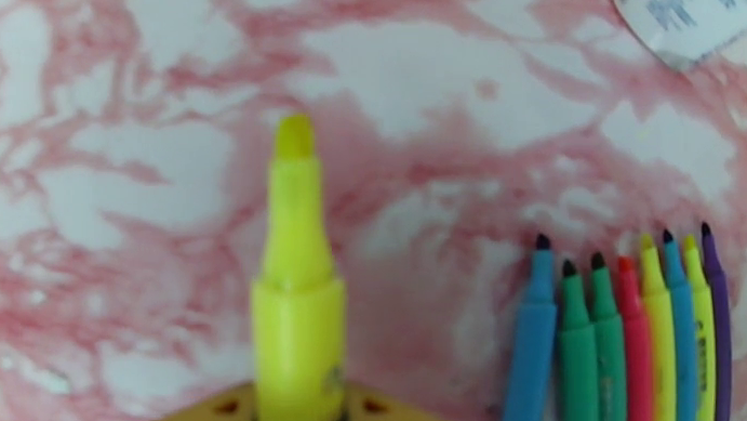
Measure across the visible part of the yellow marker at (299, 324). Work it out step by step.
Actual size ≈ 1.5 cm
Opposite edges: (253, 324), (344, 324)
Size in the image = 344 - 253 = 91 px
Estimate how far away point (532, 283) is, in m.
0.143
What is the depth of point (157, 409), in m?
0.145
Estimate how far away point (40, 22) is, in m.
0.196
